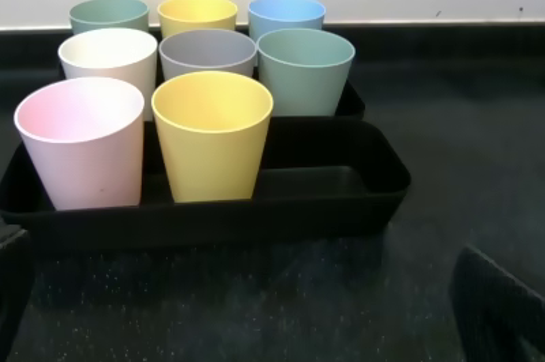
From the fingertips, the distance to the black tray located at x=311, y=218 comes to two hundred millimetres.
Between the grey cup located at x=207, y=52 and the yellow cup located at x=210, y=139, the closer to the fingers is the yellow cup.
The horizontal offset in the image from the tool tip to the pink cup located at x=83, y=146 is eighty-four millimetres left.
